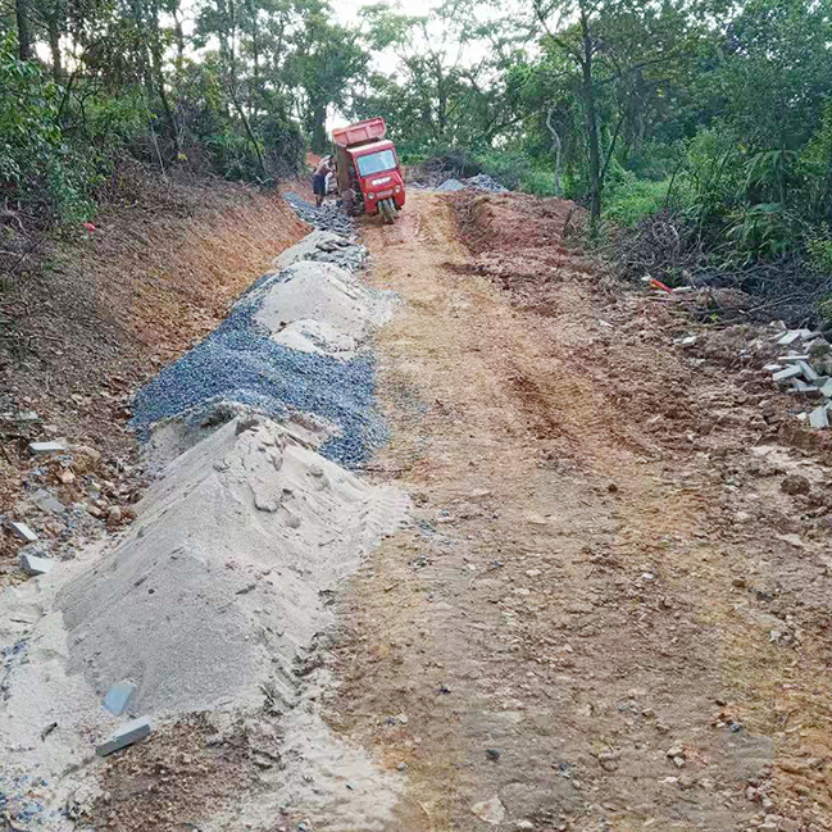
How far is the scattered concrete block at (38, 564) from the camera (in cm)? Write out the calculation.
Edge pixels: (20, 556), (56, 564)
Actual size ≈ 25.5 cm
Size in pixels = sqrt((56 - 20)^2 + (564 - 556)^2) = 37 px
Focal length ≈ 700 px
Depth = focal length * actual size / size in pixels = 700 * 25.5 / 37 = 482.4 cm
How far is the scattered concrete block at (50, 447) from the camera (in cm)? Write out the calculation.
Edge pixels: (28, 448), (67, 446)
Actual size ≈ 33.5 cm
Size in pixels = sqrt((67 - 28)^2 + (448 - 446)^2) = 39 px
Depth = focal length * actual size / size in pixels = 700 * 33.5 / 39 = 601.3 cm
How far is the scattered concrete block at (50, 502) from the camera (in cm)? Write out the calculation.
Edge pixels: (37, 489), (60, 513)
Actual size ≈ 25.6 cm
Size in pixels = sqrt((60 - 37)^2 + (513 - 489)^2) = 33 px
Depth = focal length * actual size / size in pixels = 700 * 25.6 / 33 = 543.0 cm
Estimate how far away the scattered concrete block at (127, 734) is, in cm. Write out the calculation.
Edge pixels: (95, 749), (152, 723)
Actual size ≈ 30.4 cm
Size in pixels = sqrt((152 - 95)^2 + (749 - 723)^2) = 63 px
Depth = focal length * actual size / size in pixels = 700 * 30.4 / 63 = 337.8 cm
